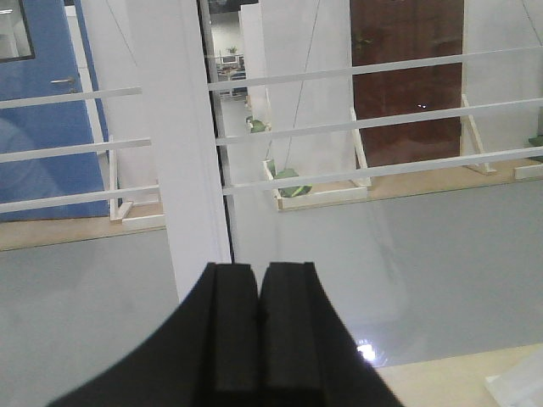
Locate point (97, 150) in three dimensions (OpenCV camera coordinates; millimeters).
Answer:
(-219, -47, 574)

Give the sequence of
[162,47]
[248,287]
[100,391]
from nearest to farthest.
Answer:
[100,391] → [248,287] → [162,47]

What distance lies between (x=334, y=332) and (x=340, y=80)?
0.514 meters

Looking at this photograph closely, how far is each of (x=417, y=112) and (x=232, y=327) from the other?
1.689 feet

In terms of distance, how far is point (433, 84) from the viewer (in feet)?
1.859

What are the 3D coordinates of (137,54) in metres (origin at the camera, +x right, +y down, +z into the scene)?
(-0.136, -0.146, 0.474)

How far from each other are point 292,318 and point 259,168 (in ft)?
1.474

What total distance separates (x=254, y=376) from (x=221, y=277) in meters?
0.031

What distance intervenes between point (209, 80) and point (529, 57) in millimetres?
430

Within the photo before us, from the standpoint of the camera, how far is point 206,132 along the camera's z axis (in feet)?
1.640

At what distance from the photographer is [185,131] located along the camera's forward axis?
498mm

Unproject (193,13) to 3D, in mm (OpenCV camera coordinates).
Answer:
(-74, -191, 472)

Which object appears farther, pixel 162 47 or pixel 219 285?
pixel 162 47

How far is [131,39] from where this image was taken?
0.539 meters

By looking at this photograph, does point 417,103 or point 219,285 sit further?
point 417,103

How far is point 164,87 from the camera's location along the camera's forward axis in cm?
48.3

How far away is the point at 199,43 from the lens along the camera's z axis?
475mm

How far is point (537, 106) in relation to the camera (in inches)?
20.40

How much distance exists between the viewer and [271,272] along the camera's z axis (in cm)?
10.3

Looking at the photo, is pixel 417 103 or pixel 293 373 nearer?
pixel 293 373

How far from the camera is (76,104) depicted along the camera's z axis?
0.556 meters

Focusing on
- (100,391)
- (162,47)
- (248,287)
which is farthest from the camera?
(162,47)

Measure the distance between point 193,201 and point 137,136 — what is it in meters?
0.131
